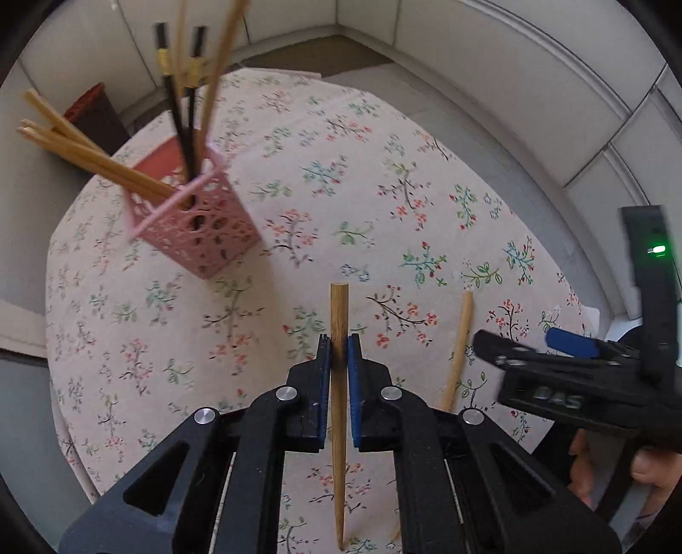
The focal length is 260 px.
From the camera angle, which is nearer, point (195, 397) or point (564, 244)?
point (195, 397)

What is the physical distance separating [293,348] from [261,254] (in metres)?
0.085

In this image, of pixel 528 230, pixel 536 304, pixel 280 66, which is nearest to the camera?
pixel 536 304

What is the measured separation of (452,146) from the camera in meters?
0.622

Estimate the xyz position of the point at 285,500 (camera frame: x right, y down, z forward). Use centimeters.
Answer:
(-4.5, 17.9, 15.3)

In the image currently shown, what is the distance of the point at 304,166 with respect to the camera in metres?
0.252

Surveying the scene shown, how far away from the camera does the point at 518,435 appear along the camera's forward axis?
0.168 meters

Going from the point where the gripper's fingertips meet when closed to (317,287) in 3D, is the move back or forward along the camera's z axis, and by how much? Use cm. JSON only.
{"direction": "forward", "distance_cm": 8.1}

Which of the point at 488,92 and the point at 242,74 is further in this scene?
the point at 488,92

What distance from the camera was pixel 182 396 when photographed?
17.8 centimetres

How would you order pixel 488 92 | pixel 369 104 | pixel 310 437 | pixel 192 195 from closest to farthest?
1. pixel 310 437
2. pixel 192 195
3. pixel 369 104
4. pixel 488 92

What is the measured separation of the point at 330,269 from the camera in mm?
217

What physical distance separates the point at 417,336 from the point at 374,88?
84.7 cm

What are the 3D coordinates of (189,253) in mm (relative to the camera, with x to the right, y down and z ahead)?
(-119, -20, 182)

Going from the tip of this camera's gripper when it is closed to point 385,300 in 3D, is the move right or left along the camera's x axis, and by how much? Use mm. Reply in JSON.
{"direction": "right", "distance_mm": 35}

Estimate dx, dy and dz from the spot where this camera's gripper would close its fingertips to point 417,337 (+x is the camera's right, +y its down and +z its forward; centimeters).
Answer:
(6.1, 1.2, 6.9)

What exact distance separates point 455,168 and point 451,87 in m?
0.655

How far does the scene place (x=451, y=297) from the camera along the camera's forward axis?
8.29 inches

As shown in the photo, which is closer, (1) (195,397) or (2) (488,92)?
(1) (195,397)

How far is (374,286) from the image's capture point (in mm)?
213

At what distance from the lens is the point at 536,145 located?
48.8 centimetres

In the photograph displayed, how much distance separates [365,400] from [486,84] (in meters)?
0.825

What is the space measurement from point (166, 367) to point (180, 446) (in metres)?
0.176

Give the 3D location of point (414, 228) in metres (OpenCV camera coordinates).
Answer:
(0.066, -0.046, 0.231)

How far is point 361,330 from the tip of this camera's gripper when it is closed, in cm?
7.2

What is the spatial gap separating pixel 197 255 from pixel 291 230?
0.085 meters

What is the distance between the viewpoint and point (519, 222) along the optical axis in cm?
23.7
